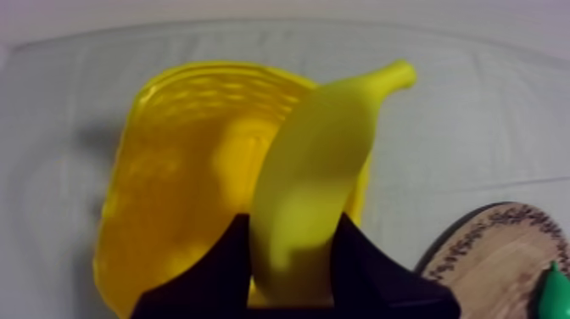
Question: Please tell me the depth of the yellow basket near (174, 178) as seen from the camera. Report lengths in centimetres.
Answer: around 30.6 cm

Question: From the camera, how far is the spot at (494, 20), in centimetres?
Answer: around 35.8 cm

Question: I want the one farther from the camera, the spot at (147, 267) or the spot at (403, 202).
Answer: the spot at (403, 202)

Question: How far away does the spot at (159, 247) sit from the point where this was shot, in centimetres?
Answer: around 28.5 cm

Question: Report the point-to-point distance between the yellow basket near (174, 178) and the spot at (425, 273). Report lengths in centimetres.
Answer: around 28.1 cm

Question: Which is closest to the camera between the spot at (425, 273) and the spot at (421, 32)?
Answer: the spot at (425, 273)

